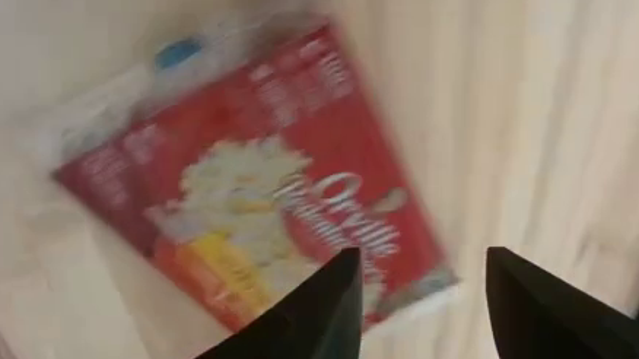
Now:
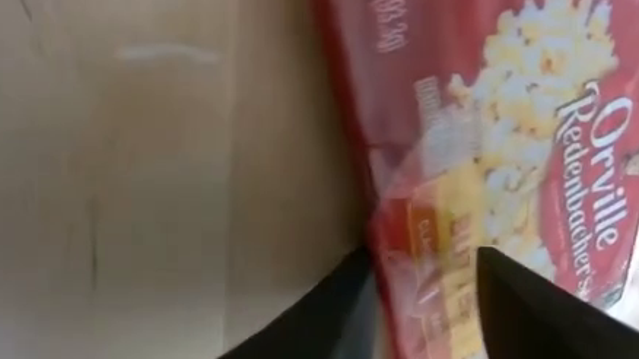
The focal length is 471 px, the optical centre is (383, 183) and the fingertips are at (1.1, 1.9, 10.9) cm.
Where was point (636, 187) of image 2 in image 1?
[401, 216]
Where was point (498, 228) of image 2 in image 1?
[261, 258]
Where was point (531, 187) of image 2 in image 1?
[278, 235]
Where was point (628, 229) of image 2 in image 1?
[415, 241]
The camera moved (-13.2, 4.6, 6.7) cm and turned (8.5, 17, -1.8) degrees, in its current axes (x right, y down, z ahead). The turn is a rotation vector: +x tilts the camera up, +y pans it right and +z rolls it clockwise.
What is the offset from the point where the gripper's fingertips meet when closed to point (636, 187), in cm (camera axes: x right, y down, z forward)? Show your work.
Same point in image 1: (401, 216)
Lens distortion: small
Without the rotation = (401, 216) rotated by (-8.5, -17, 1.8) degrees = (255, 289)
Shift in x = 255 − 636 = -381 px
Pixels from centre = 255 − 383 = -128 px
Depth = (focal length × move right − pixels from centre × move ahead) / shift = (471 × (-13.2) − (-128) × 6.7) / (-381) = (-6217.2 − (-857.6)) / (-381) = -5359.6 / (-381) = 14.1 cm
Right of the camera = (x − centre x) × depth / focal length = (636 − 383) × 14.1 / 471 = 7.6 cm
Down from the camera = (y − centre y) × depth / focal length = (187 − 183) × 14.1 / 471 = 0.1 cm
From the fingertips = (right, down, depth) − fingertips = (7.6, 0.1, 14.1) − (1.1, 1.9, 10.9) = (6.5, -1.8, 3.2) cm
Between the fingers? no
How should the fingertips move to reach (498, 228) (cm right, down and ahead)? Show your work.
Same point in image 1: (261, 258)
Lens distortion: small
Without the rotation = (261, 258) rotated by (-8.5, -17, 1.8) degrees = (81, 341)
Shift in x = 81 − 498 = -417 px
Pixels from centre = 81 − 383 = -302 px
Depth = (focal length × move right − pixels from centre × move ahead) / shift = (471 × (-13.2) − (-302) × 6.7) / (-417) = (-6217.2 − (-2023.4)) / (-417) = -4193.8 / (-417) = 10.1 cm
Right of the camera = (x − centre x) × depth / focal length = (498 − 383) × 10.1 / 471 = 2.5 cm
Down from the camera = (y − centre y) × depth / focal length = (228 − 183) × 10.1 / 471 = 1.0 cm
From the fingertips = (right, down, depth) − fingertips = (2.5, 1.0, 10.1) − (1.1, 1.9, 10.9) = (1.4, -0.9, -0.8) cm
Between the fingers? maybe
